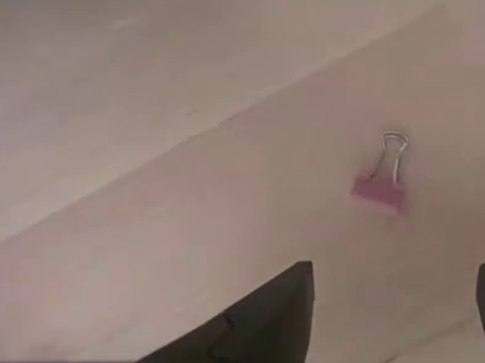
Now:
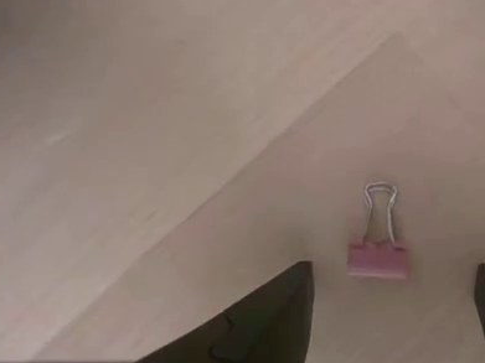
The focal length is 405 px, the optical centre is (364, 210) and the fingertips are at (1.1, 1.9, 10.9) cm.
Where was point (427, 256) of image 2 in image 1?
[420, 202]
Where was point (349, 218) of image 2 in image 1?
[362, 155]
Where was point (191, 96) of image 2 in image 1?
[250, 16]
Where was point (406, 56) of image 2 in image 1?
[445, 29]
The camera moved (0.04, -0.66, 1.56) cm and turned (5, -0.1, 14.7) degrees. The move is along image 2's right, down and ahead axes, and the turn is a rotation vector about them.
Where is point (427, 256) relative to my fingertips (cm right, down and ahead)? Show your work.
Match in image 1: (420, 202)
Lens distortion: small
Without the rotation = (420, 202) rotated by (-5, 0.1, -14.7) degrees = (421, 223)
Parallax in y = 223 - 256 = -33 px
Pixels from centre = 223 - 210 = 13 px
Depth = (focal length · move down - pixels from centre · move ahead) / parallax = (405 · (-0.66) - 13 · 1.56) / (-33) = (-267.3 - 20.28) / (-33) = -287.58 / (-33) = 8.7 cm
Right of the camera = (x - centre x) · depth / focal length = (427 - 364) · 8.7 / 405 = 1.4 cm
Down from the camera = (y - centre y) · depth / focal length = (256 - 210) · 8.7 / 405 = 1.0 cm
Offset = (right, down, depth) - fingertips = (1.4, 1.0, 8.7) - (1.1, 1.9, 10.9) = (0.3, -0.9, -2.2) cm
Would closing now pinch that exact spot? maybe
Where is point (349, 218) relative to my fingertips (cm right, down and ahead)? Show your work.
Match in image 1: (362, 155)
Lens distortion: small
Without the rotation = (362, 155) rotated by (-5, 0.1, -14.7) degrees = (353, 192)
Parallax in y = 192 - 218 = -26 px
Pixels from centre = 192 - 210 = -18 px
Depth = (focal length · move down - pixels from centre · move ahead) / parallax = (405 · (-0.66) - (-18) · 1.56) / (-26) = (-267.3 - (-28.08)) / (-26) = -239.22 / (-26) = 9.2 cm
Right of the camera = (x - centre x) · depth / focal length = (349 - 364) · 9.2 / 405 = -0.3 cm
Down from the camera = (y - centre y) · depth / focal length = (218 - 210) · 9.2 / 405 = 0.2 cm
Offset = (right, down, depth) - fingertips = (-0.3, 0.2, 9.2) - (1.1, 1.9, 10.9) = (-1.4, -1.7, -1.7) cm
Would closing now pinch that exact spot? no
